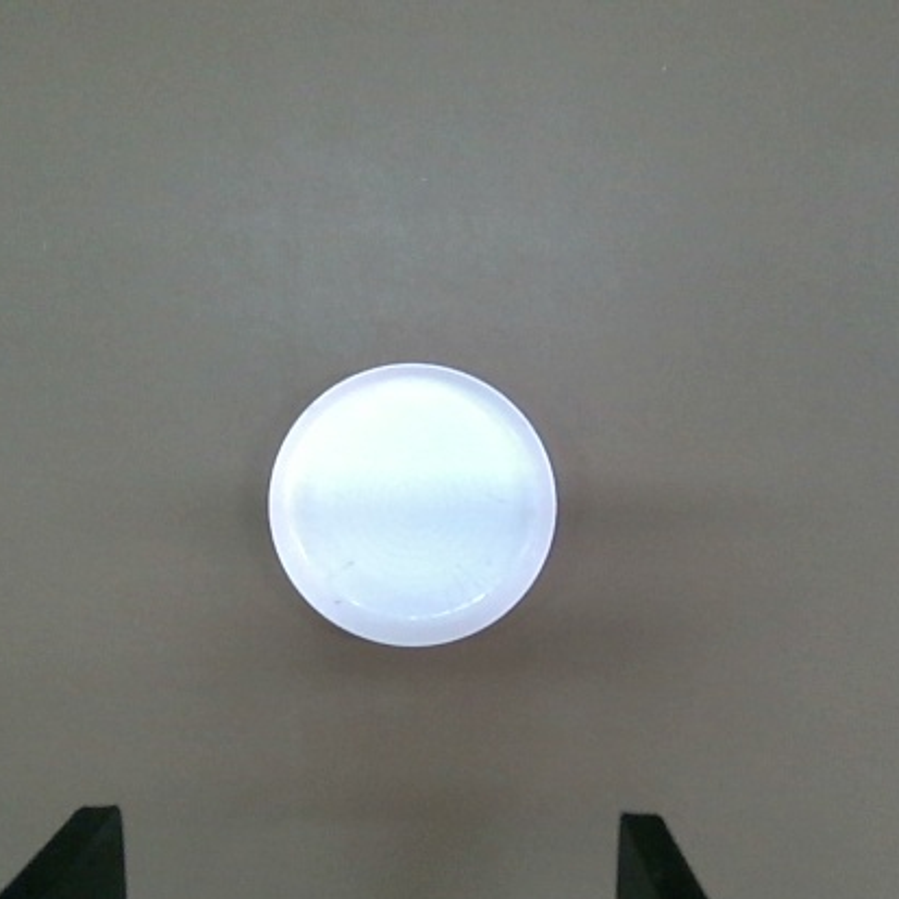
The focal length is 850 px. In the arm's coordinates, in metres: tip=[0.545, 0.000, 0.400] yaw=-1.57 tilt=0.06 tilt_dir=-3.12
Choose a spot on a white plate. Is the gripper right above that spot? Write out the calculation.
White plate: at (412, 484)
Going straight down, the gripper lands at: (411, 515)
Gap right in the image: about 0.001 m
Gap up in the image: about 0.020 m
Image right, in the arm's axes = (cos(yaw), sin(yaw)) = (cos(-1.57), sin(-1.57)) = (0.001, -1.000)
Image up, in the arm's axes = (-sin(yaw), cos(yaw)) = (1.000, 0.001)
Move = gap right * image right + gap up * image up = 0.001 * (0.001, -1.000) + 0.020 * (1.000, 0.001) = (0.020, -0.001) m
Goal = tip + move = (0.545, 0.000) + (0.020, -0.001) = (0.565, -0.001) m
Length of the move = sqrt(0.020^2 + (-0.001)^2) = 0.02002 m
Lined up (within 0.02 m)? 0.02002 >= 0.02, so no
